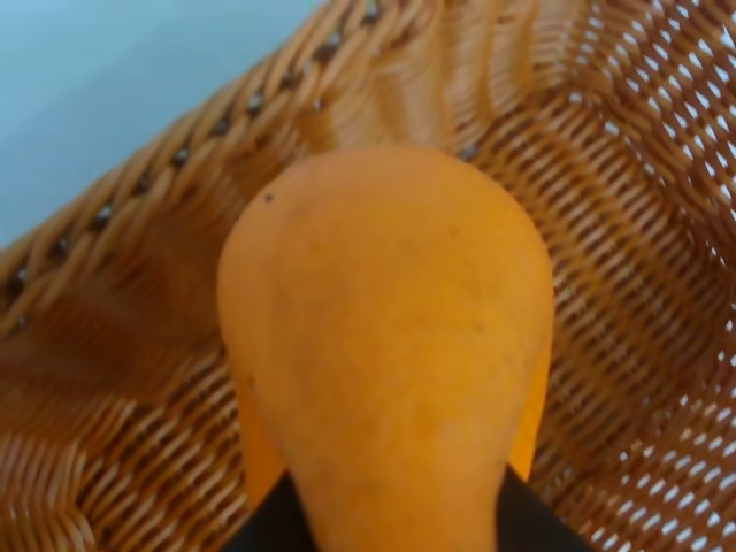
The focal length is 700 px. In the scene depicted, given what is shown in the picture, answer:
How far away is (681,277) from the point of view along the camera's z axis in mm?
258

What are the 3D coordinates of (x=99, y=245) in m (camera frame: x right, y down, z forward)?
(-0.060, -0.008, 0.153)

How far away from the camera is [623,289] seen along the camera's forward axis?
0.837ft

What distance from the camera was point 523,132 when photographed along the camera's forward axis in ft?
0.836

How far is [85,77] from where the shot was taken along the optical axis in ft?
0.808

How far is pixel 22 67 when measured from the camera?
0.244 meters

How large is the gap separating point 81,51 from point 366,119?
12.2cm

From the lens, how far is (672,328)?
0.256 m

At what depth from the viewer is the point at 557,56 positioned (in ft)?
0.810

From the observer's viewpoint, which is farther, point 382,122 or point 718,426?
point 718,426

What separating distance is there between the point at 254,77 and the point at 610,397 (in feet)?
0.552

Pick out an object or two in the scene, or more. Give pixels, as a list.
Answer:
- orange (391, 345)

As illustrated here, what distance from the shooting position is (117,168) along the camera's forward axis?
15.4 centimetres

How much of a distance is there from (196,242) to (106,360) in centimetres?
4.4

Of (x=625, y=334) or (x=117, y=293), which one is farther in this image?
(x=625, y=334)

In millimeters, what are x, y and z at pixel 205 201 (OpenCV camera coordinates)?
(-40, -19, 167)

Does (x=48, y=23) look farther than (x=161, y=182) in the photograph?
Yes

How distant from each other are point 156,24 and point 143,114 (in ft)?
0.108
